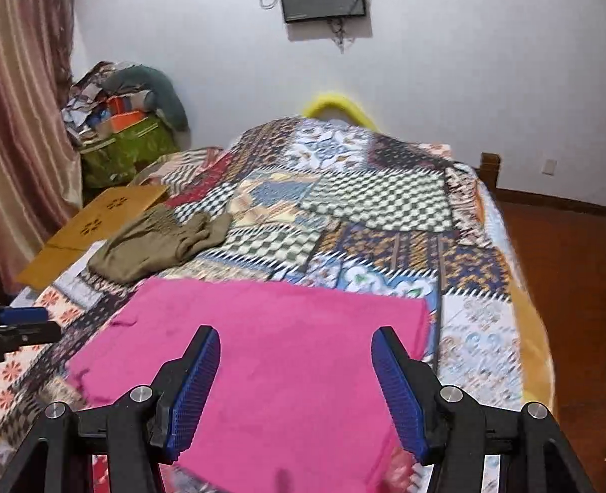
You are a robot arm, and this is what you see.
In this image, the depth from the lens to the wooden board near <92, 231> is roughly 77.2 centimeters.
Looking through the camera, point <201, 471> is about 17.3 centimeters away.
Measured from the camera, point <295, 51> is 135.3 centimeters away.
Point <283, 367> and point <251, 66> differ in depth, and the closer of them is point <283, 367>.
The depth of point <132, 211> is 83.1 centimeters.
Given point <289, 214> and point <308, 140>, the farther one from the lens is point <308, 140>.
